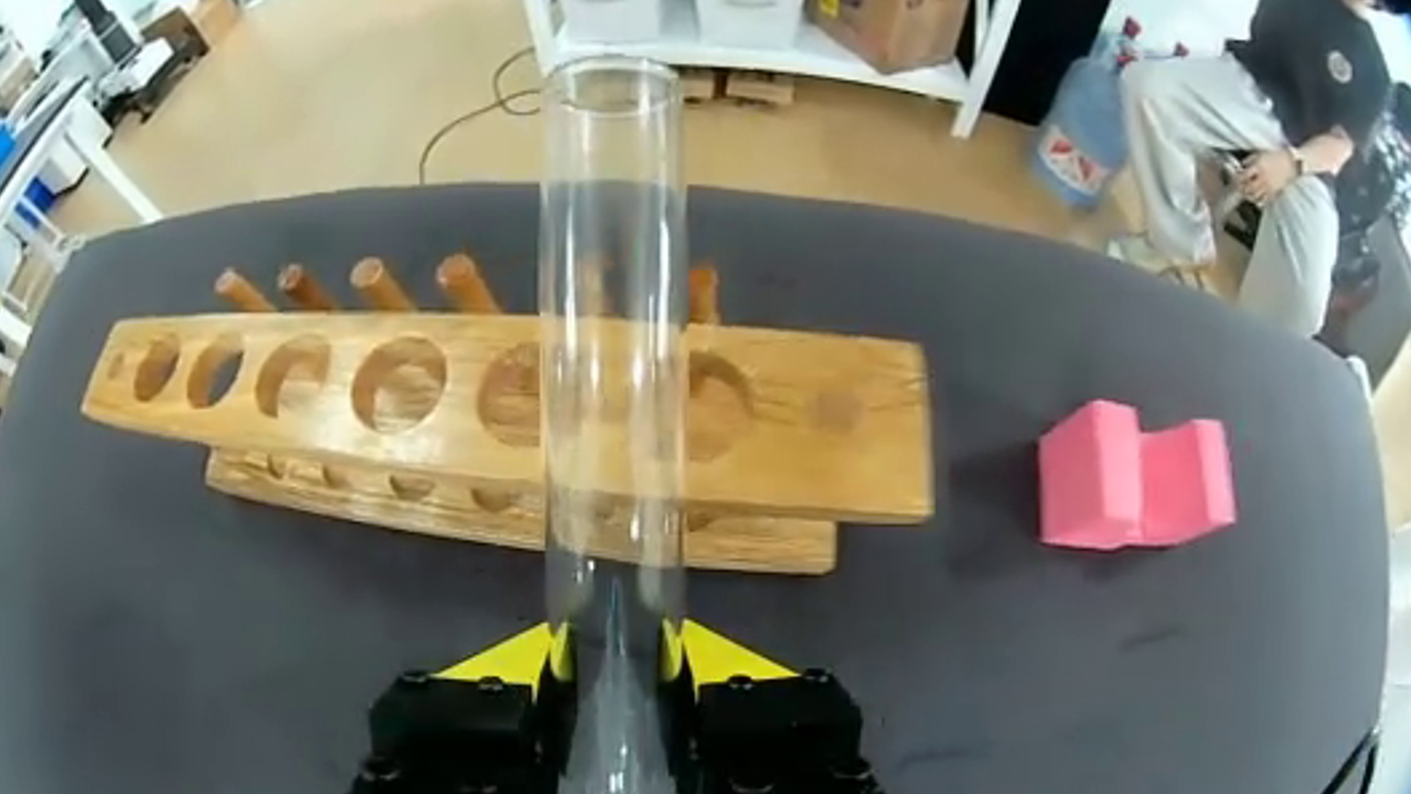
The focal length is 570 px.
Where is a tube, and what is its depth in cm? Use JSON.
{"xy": [610, 260], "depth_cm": 8.9}
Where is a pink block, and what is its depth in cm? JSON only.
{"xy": [1086, 461], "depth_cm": 14.2}
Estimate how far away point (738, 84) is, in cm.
127.6
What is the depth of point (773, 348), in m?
0.104
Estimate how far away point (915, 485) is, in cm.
9.2
